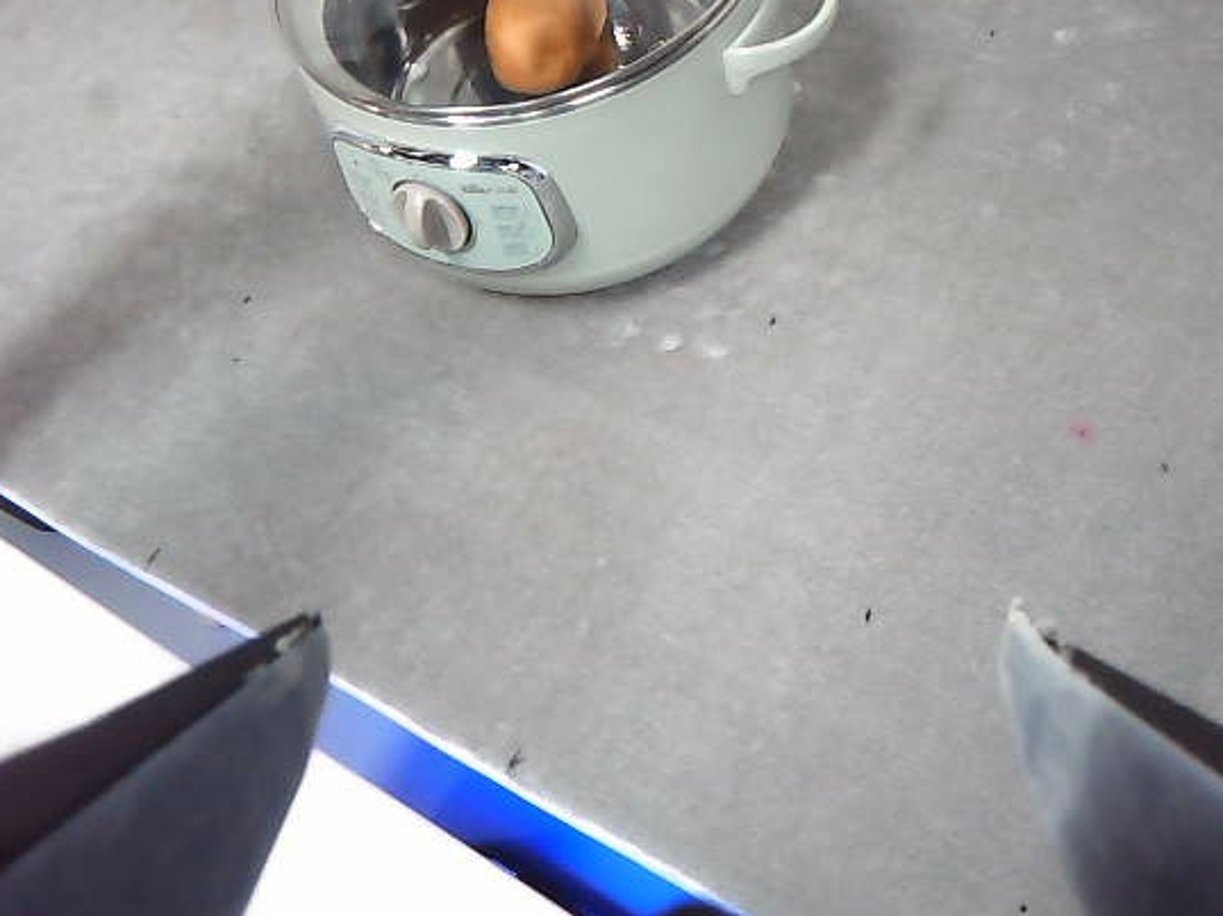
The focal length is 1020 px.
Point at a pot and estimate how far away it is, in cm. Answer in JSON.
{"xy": [564, 160], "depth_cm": 44.9}
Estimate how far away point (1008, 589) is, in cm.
43.7
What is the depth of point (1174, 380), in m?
0.47
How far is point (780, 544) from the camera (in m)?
0.46
